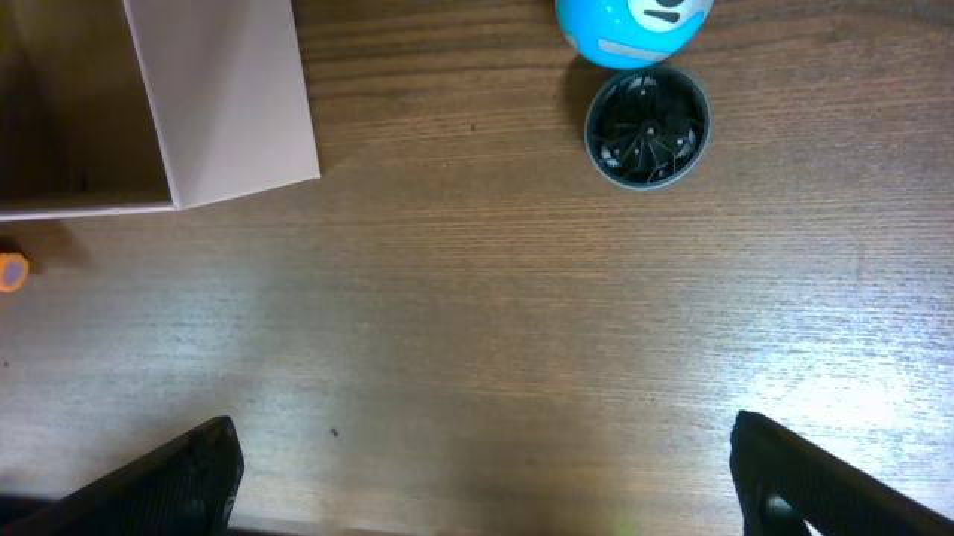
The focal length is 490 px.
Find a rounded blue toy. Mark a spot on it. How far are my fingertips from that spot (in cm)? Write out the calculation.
Where the fingertips would meet: at (471, 443), depth ≈ 9.5 cm
Rounded blue toy: at (623, 32), depth ≈ 17.4 cm
Forward = object depth - fingertip depth = 17.4 - 9.5 = 7.9 cm
Right of the fingertips ≈ 5.5 cm
Down from the fingertips ≈ -12.0 cm
Total distance = √(forward² + right² + down²) = √(7.9² + 5.5² + (-12.0)²) = 15.4 cm
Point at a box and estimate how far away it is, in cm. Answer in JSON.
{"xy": [94, 112], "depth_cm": 29.6}
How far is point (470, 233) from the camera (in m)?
0.266
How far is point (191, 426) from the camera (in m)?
0.361
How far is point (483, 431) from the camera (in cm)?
30.4
